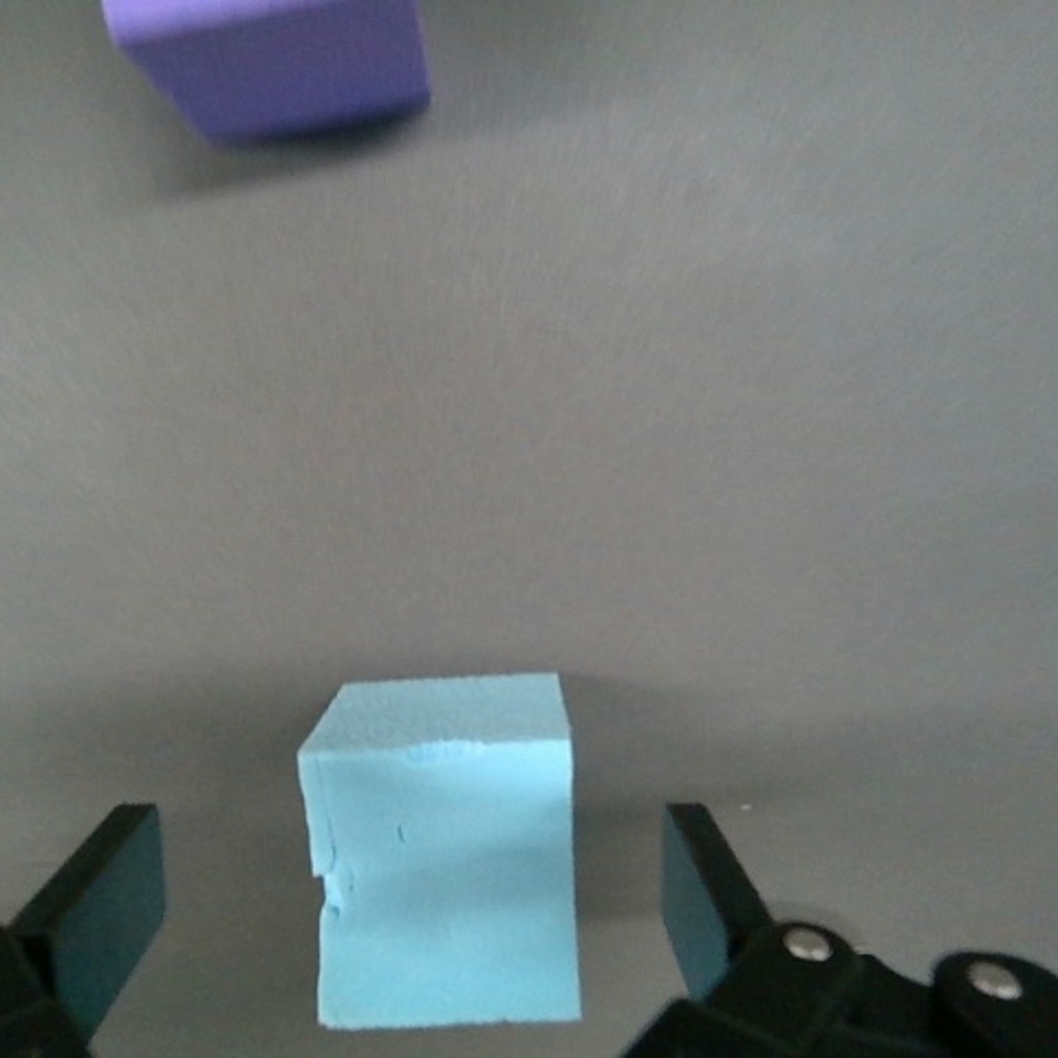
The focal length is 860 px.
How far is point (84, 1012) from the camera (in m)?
0.121
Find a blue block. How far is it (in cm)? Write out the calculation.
Pixel: (446, 849)
Edge pixels: (311, 858), (573, 846)
Span in pixels = sqrt((573 - 311)^2 + (858 - 846)^2) = 262 px
Actual span ≈ 5.4 cm
Distance from the camera = focal length * actual span / span in pixels = 860 * 5.4 / 262 = 17.7 cm
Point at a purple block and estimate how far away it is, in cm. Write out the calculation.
Pixel: (270, 62)
Edge pixels: (142, 71), (428, 71)
Span in pixels = 428 - 142 = 286 px
Actual span ≈ 6.6 cm
Distance from the camera = focal length * actual span / span in pixels = 860 * 6.6 / 286 = 19.8 cm
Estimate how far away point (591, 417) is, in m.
0.232
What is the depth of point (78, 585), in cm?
24.1
